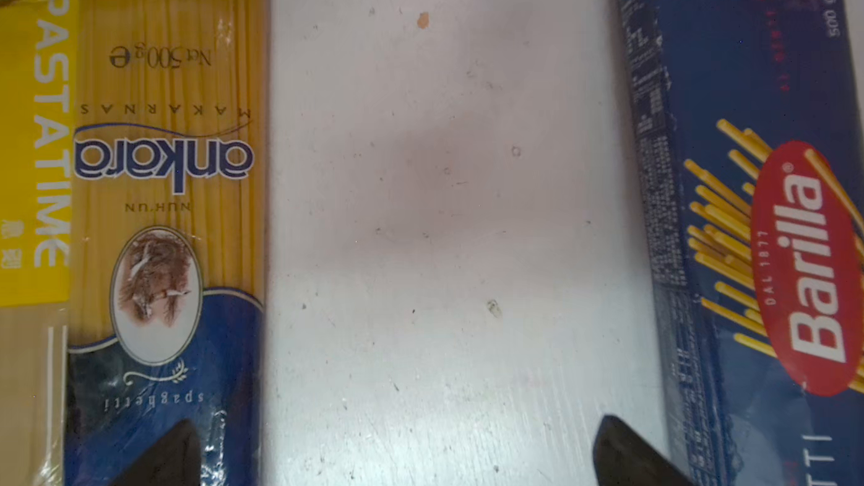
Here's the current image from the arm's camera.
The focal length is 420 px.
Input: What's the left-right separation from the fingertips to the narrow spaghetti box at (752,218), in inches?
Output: Right 5.3 inches
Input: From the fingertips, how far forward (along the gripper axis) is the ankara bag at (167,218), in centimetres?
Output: About 10.4 centimetres
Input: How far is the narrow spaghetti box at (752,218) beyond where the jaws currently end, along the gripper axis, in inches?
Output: About 2.8 inches
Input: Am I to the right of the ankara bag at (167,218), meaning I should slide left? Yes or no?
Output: Yes
